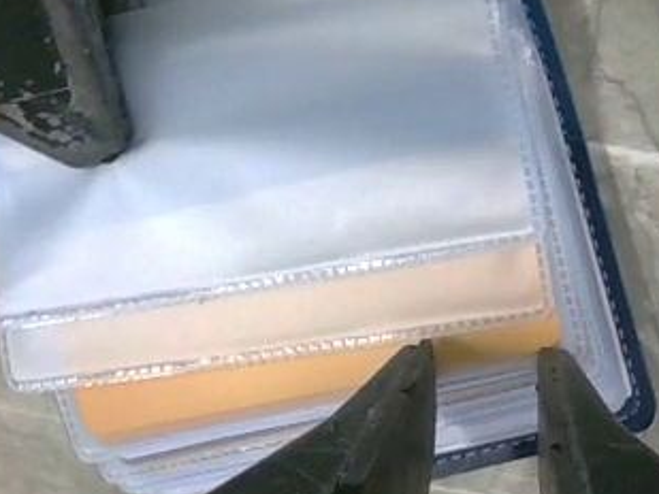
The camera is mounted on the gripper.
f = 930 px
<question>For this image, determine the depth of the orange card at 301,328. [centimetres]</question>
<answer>15.4</answer>
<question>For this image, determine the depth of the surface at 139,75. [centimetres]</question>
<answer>15.3</answer>
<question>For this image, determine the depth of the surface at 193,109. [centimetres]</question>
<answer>15.2</answer>
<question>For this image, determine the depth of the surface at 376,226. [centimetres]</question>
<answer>14.7</answer>
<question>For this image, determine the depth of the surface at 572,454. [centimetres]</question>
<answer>9.3</answer>
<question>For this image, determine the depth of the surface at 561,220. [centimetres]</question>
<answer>14.6</answer>
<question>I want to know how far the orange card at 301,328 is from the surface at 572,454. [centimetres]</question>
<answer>6.8</answer>
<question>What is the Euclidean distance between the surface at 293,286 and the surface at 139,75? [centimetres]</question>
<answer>4.1</answer>
